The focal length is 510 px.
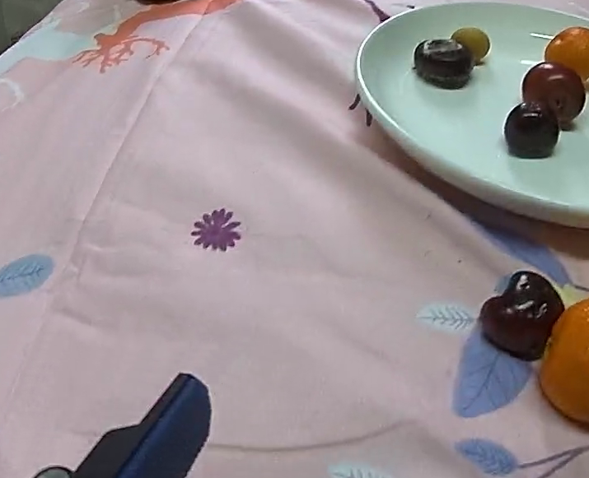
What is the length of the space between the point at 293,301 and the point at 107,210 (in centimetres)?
12.3

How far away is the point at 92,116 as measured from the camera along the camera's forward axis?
338 millimetres

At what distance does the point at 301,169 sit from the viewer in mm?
277

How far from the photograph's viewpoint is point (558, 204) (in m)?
0.19

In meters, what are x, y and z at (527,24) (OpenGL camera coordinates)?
(0.180, 0.176, -0.350)

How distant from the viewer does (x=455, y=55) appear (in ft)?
0.99

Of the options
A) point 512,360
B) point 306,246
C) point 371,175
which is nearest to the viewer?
point 512,360

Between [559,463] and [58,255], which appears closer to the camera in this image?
[559,463]

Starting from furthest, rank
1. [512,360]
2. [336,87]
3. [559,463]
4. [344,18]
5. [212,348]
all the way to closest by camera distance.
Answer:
[344,18] → [336,87] → [212,348] → [512,360] → [559,463]

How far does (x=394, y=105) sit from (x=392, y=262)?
0.369 ft

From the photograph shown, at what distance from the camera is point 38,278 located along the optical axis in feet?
0.78

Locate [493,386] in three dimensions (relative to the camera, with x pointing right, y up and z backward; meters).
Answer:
(0.073, -0.056, -0.175)

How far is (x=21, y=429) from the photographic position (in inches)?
7.02

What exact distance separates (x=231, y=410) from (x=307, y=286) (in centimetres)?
6.5

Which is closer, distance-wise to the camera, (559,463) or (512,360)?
(559,463)

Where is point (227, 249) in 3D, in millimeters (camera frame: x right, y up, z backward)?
(-32, -5, -239)

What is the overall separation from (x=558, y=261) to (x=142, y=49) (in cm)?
37.3

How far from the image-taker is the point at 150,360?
0.659 feet

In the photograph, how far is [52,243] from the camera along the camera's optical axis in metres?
0.25

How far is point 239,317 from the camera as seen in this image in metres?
0.21

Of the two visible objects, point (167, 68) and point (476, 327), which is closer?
point (476, 327)

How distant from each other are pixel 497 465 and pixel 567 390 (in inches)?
1.42

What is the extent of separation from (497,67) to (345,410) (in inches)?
10.78
